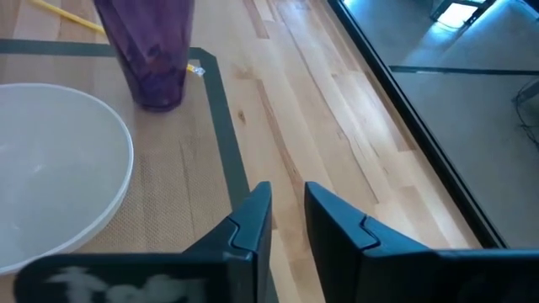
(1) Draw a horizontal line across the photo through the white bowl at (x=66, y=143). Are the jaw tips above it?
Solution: No
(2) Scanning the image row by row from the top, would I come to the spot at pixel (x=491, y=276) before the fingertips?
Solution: No
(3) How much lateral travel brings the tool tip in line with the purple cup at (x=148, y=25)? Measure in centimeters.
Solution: Left: 10.9 cm
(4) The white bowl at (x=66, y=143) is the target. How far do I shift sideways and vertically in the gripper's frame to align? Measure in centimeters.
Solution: Left: 20.0 cm, down: 2.8 cm
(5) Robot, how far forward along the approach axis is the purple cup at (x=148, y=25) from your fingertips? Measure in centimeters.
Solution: 14.7 cm
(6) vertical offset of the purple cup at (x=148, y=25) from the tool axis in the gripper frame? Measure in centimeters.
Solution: Up: 7.3 cm
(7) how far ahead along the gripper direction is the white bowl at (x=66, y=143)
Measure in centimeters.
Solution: 14.3 cm
